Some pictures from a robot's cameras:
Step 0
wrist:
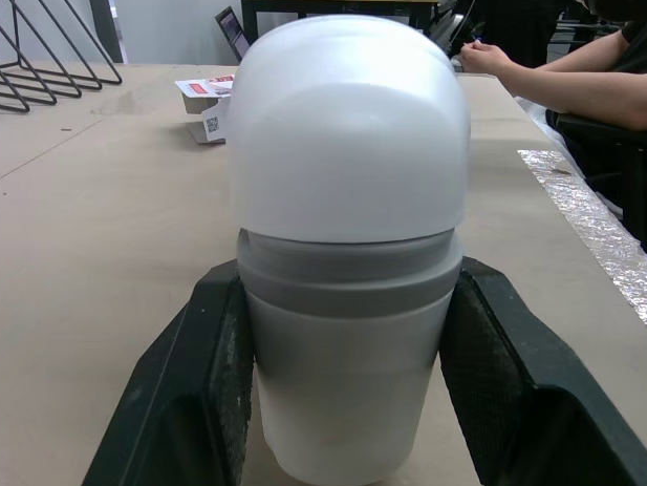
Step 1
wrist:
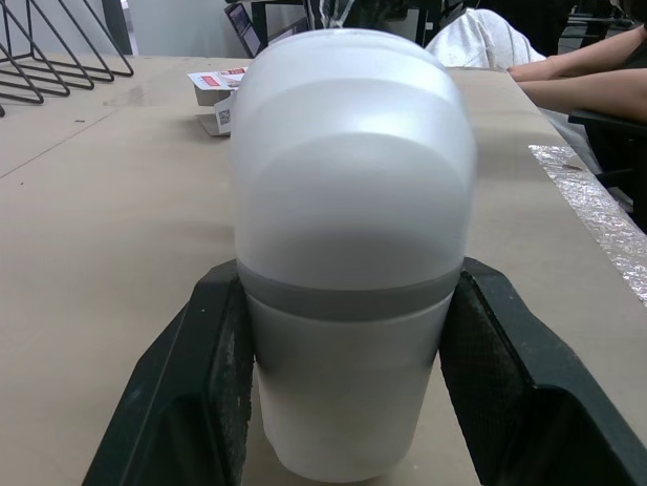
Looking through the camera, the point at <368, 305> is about 2.6 in away.
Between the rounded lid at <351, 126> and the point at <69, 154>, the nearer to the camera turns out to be the rounded lid at <351, 126>.
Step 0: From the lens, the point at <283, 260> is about 2.6 in away.
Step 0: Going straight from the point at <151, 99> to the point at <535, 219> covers 14.8 in.
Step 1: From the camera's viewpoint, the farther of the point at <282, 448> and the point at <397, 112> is the point at <282, 448>.
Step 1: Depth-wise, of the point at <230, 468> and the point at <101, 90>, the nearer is the point at <230, 468>.
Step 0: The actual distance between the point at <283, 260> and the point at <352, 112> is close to 1.0 in.
